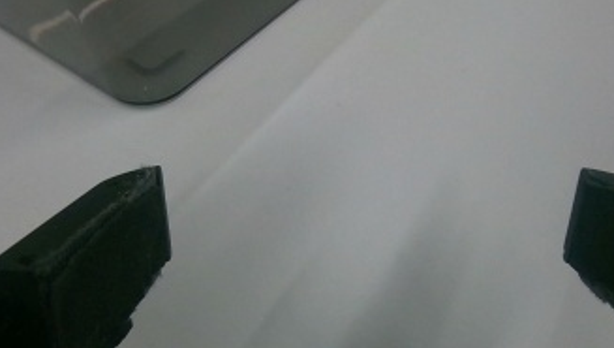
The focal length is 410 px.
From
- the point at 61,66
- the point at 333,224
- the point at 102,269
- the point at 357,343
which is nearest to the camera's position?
the point at 102,269

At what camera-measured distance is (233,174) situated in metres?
0.172

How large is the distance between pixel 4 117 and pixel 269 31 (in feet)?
0.423

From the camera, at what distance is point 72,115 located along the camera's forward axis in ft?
0.606

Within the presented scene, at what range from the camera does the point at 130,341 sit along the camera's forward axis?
13.7cm

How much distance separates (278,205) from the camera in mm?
165

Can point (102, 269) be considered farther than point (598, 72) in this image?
No

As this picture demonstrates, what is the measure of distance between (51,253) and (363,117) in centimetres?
15.1

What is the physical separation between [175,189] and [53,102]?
7.5 cm

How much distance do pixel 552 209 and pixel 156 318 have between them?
16.0 centimetres

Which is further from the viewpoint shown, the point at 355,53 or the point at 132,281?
the point at 355,53

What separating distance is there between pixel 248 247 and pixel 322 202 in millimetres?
34

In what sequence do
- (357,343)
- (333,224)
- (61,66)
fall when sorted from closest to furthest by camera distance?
(357,343) → (333,224) → (61,66)

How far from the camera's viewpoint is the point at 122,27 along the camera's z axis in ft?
0.710

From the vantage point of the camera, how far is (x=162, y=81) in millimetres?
195

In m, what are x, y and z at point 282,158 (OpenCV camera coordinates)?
(-0.010, -0.007, 0.177)

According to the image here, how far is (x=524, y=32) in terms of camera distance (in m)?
0.231

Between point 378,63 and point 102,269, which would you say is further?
point 378,63

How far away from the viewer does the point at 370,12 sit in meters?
0.235

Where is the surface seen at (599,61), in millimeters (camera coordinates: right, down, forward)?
(168, -64, 220)

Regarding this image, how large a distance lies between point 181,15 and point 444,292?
192mm

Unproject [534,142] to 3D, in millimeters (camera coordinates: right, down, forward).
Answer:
(108, -15, 186)

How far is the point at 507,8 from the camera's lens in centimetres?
24.3
